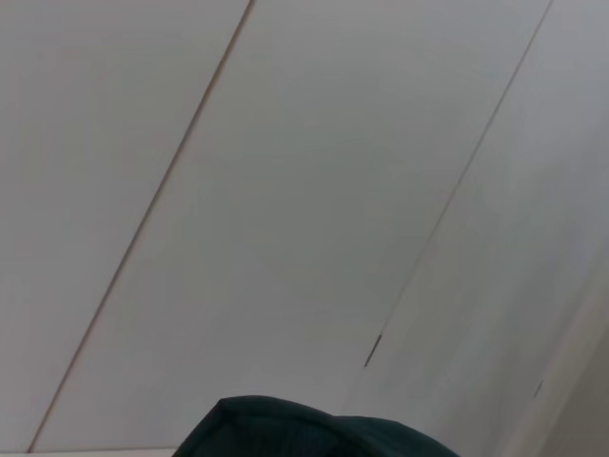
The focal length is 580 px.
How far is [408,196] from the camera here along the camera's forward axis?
1.987ft

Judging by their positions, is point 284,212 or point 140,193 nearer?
point 140,193

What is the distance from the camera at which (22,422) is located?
1.259 ft

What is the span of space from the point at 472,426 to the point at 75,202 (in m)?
0.886

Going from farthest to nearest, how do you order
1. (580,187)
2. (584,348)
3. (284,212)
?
(584,348) > (580,187) > (284,212)

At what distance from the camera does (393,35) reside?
49.5 centimetres

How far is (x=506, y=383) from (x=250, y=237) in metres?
0.785

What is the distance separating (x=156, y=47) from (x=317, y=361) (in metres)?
0.369

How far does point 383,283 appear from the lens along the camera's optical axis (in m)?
0.638

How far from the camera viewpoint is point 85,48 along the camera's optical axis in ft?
1.050

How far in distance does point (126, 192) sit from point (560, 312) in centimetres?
100.6

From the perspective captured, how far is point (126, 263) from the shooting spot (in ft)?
1.287

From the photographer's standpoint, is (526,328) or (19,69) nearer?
(19,69)

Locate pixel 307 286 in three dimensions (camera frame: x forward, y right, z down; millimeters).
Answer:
(543, 9, 52)

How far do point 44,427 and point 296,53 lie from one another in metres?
0.316

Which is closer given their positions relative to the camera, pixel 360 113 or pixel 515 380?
pixel 360 113

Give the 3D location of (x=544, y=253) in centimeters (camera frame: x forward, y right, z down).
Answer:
(95.1, 40.1, 3.7)

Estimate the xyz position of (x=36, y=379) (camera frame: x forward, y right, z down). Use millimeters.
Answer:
(378, -169, 96)

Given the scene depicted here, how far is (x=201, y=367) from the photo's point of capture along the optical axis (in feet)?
1.587

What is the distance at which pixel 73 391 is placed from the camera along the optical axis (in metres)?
0.404

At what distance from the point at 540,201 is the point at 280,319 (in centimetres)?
50.9

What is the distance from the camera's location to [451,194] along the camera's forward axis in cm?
66.6

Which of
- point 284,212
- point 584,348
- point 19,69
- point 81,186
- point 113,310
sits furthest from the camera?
point 584,348
